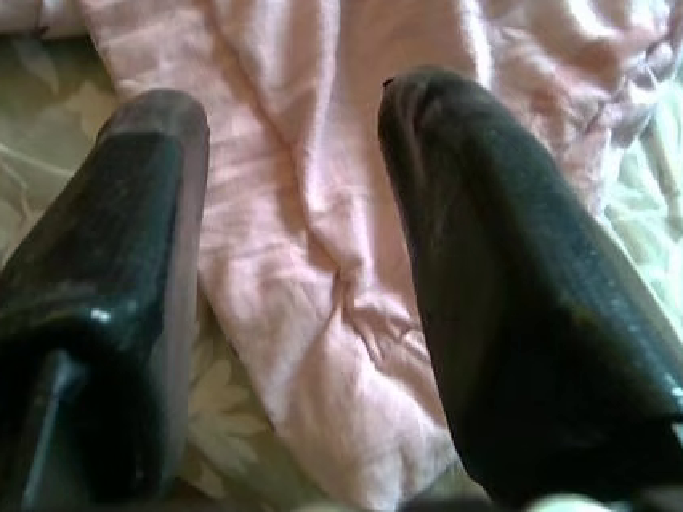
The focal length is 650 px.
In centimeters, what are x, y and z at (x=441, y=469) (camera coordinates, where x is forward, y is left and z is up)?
(23.7, -3.4, -7.5)

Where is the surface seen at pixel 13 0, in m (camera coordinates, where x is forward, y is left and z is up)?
(0.247, 0.138, 0.107)

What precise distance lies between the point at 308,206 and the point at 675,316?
0.512 ft

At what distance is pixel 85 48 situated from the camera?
0.274 meters

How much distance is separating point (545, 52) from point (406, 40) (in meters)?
0.055

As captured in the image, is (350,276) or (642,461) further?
(350,276)

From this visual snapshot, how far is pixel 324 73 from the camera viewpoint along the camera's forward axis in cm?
25.4

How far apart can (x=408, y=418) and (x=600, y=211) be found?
113 millimetres

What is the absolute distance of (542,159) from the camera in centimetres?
7.1

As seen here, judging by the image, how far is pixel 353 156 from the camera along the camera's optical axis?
252 millimetres

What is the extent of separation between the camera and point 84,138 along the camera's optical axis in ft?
0.884

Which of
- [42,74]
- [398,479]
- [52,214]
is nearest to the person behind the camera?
[52,214]

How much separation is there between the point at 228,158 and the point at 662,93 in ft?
0.617

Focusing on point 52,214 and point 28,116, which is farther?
point 28,116

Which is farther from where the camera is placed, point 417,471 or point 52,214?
point 417,471

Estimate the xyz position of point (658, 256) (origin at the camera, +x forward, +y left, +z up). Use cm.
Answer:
(28.1, -13.2, 0.1)

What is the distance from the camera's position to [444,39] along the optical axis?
249 millimetres

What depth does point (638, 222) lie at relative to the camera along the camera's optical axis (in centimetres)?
28.3

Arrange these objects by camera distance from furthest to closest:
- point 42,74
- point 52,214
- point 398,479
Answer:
1. point 42,74
2. point 398,479
3. point 52,214

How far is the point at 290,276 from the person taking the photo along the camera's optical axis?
245mm

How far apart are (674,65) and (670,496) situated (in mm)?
259

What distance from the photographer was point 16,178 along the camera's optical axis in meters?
0.276

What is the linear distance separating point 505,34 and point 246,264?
0.137 meters
